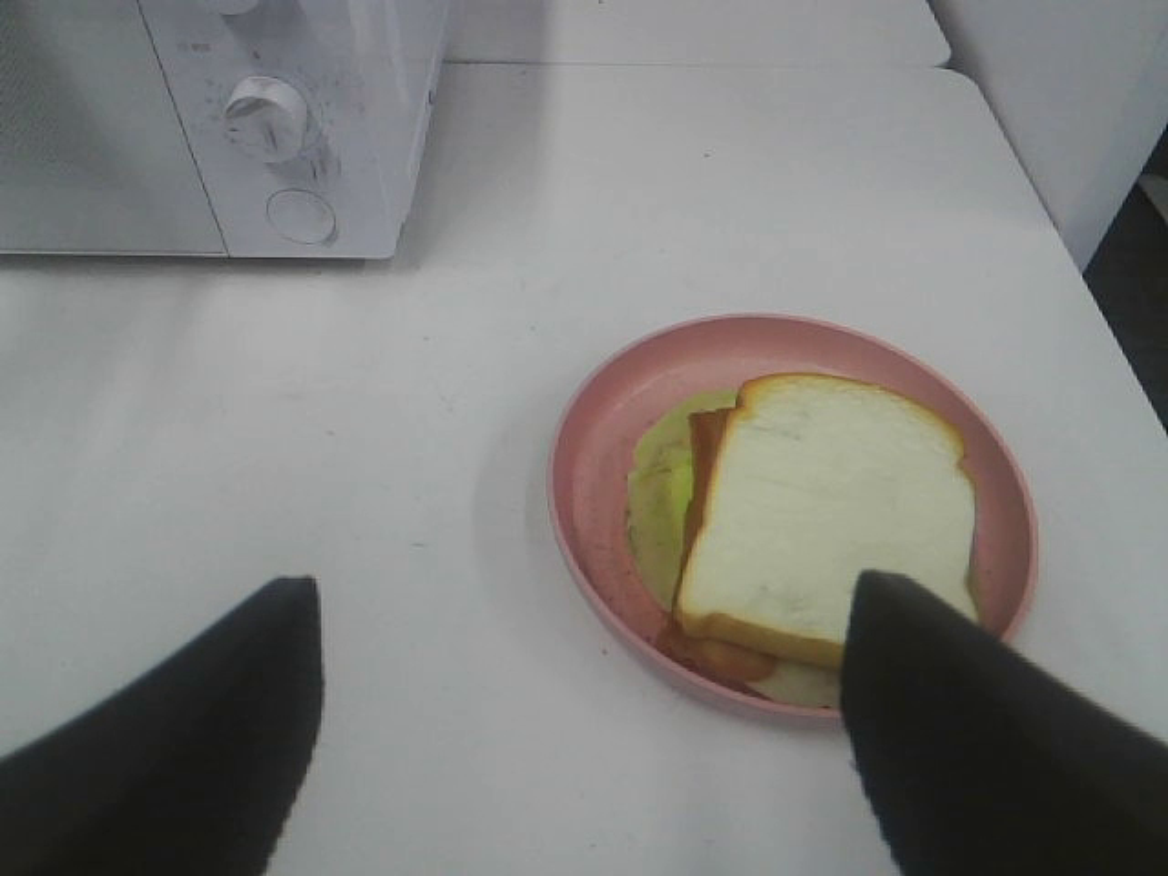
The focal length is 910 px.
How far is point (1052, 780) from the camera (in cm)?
7.5
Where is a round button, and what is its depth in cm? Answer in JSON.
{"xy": [302, 214], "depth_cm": 48.9}
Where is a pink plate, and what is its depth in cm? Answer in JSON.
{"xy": [683, 360], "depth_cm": 46.3}
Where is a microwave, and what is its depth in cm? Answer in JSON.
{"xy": [241, 128], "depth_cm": 43.2}
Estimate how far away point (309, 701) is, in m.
0.11
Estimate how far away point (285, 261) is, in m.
0.54
